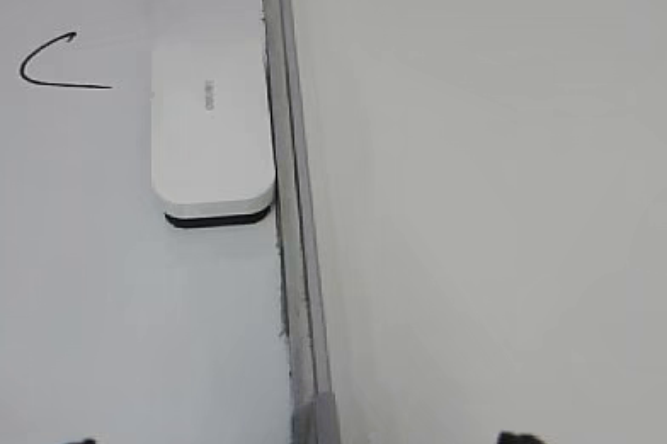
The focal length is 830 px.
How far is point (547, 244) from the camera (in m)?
0.417
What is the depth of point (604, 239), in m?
0.418
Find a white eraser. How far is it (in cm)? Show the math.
Position in the image: (215, 170)
Endpoints: (152, 131), (271, 131)
Size in the image = 271 − 152 = 119 px
Physical size ≈ 6.4 cm
Depth = focal length × physical size ÷ size in the image = 830 × 6.4 ÷ 119 = 44.6 cm
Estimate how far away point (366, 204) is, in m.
0.434
